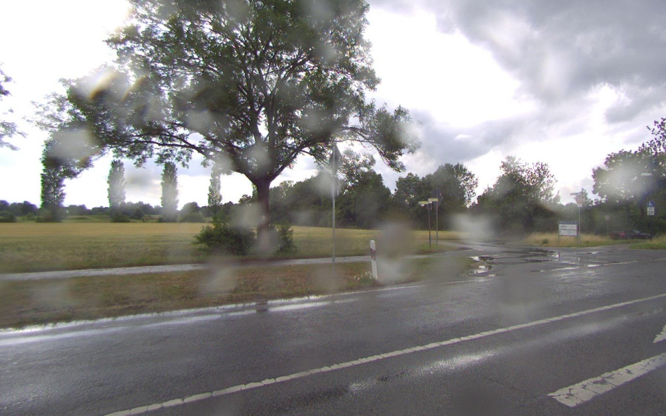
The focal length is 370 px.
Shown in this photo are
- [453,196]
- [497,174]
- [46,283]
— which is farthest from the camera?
[453,196]

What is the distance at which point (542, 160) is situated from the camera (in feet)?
166

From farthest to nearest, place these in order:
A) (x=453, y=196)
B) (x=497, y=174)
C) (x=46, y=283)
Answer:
(x=453, y=196)
(x=497, y=174)
(x=46, y=283)

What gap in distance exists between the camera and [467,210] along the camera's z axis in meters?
60.0

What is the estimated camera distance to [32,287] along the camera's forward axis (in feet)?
27.1

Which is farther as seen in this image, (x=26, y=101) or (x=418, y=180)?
(x=418, y=180)

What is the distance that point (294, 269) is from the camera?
11.1 meters

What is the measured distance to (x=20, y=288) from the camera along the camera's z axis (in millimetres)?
8144

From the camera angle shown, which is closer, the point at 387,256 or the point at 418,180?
the point at 387,256

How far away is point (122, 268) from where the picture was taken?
39.3ft

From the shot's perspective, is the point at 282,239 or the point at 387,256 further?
the point at 282,239

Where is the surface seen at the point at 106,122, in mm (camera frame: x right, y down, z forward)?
(-8801, -3181, 14396)

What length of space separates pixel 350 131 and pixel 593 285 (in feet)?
39.1

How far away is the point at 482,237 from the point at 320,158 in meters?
34.5

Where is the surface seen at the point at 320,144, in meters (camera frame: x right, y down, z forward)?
(-0.64, -3.30, 19.72)

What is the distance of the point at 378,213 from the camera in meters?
72.0

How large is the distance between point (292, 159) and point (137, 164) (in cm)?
908

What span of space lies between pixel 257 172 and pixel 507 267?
10.4m

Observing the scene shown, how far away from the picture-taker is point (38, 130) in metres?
13.6

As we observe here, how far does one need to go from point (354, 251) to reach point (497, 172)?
39.8 metres

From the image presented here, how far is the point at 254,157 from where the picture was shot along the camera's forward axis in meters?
16.4

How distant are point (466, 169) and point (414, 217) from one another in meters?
13.3

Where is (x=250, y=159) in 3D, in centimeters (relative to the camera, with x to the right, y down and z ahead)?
(-353, -199, 1568)
